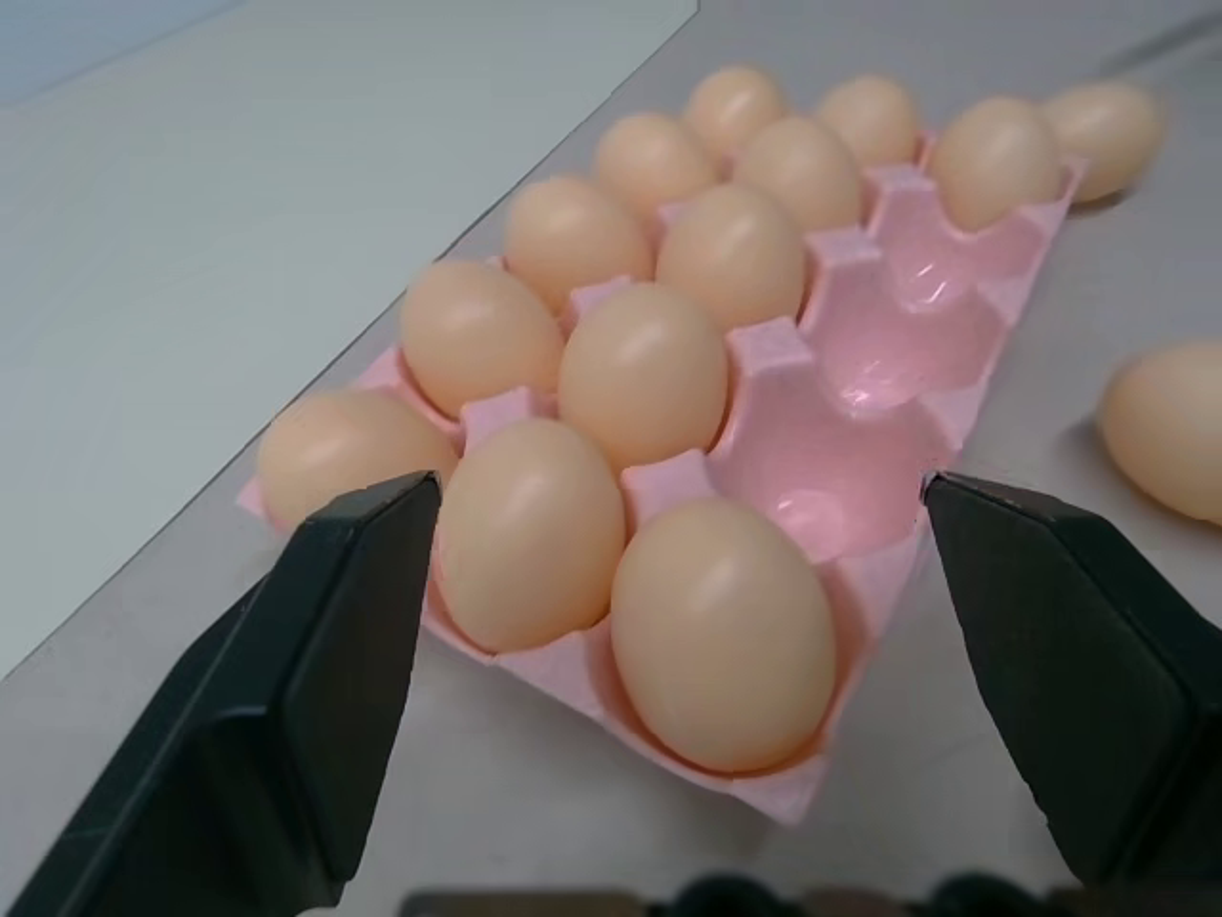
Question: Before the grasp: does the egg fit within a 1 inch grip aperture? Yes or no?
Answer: no

